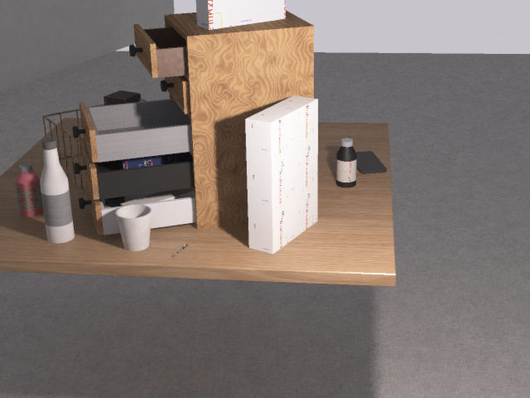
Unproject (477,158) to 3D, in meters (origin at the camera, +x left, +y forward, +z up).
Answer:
(-1.048, 4.219, 0.198)

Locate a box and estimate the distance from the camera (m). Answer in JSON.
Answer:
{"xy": [281, 172], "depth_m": 1.792}

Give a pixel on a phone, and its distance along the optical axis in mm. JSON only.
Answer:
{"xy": [368, 163], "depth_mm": 2300}

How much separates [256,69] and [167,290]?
1378 mm

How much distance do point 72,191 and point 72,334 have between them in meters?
0.773

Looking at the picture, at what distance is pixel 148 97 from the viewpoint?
5.342 m

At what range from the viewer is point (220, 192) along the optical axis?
1.934m

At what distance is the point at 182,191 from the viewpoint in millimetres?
2036

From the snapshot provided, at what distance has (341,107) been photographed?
506.5cm

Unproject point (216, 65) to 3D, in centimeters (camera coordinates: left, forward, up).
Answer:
(10.3, 182.1, 28.5)

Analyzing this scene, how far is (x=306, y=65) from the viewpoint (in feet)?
6.172

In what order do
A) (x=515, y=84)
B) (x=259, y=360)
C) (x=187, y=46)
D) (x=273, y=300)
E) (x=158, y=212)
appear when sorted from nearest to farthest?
(x=187, y=46) < (x=158, y=212) < (x=259, y=360) < (x=273, y=300) < (x=515, y=84)

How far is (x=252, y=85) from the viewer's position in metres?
1.862

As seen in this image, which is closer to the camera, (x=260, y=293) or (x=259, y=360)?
(x=259, y=360)

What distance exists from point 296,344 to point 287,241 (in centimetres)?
90.9

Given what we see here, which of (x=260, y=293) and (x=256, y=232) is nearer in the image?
(x=256, y=232)

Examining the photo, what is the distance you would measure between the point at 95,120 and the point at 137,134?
0.733ft

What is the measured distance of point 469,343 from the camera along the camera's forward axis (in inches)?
105.87

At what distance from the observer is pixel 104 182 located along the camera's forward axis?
186.5cm
